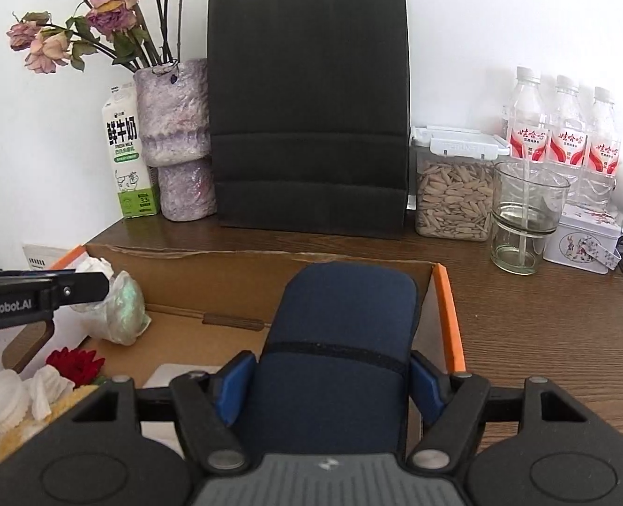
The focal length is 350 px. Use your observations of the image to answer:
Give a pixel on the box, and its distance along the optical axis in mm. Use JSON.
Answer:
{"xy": [236, 255], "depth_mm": 258}

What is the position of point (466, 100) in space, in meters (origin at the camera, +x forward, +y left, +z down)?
(0.412, -0.208, -0.213)

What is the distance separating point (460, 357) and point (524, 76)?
0.391 m

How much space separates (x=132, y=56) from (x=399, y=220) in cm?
43.8

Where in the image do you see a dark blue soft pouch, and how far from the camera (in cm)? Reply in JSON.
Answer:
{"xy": [344, 330], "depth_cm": 12.7}

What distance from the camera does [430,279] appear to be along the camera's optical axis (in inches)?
9.00

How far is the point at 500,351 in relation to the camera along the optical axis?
0.238 metres

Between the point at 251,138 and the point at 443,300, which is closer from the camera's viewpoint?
the point at 443,300

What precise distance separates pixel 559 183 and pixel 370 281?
0.350 meters

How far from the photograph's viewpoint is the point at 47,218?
808 mm

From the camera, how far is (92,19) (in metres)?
0.292

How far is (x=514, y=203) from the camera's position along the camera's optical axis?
1.030 feet

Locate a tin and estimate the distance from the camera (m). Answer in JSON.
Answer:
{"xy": [583, 241], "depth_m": 0.317}

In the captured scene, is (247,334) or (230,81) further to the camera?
(230,81)

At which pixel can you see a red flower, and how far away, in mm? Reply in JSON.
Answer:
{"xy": [77, 365], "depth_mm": 210}

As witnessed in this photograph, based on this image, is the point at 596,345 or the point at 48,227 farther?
the point at 48,227

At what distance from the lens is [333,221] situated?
431 millimetres

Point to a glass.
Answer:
(524,217)

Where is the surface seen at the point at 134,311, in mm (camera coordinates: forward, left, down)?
(265, 150, 47)

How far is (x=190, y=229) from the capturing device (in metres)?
0.489

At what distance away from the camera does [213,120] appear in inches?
16.49

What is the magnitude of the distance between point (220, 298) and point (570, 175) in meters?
0.450

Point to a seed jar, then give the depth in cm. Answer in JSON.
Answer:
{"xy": [454, 189], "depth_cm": 37.4}
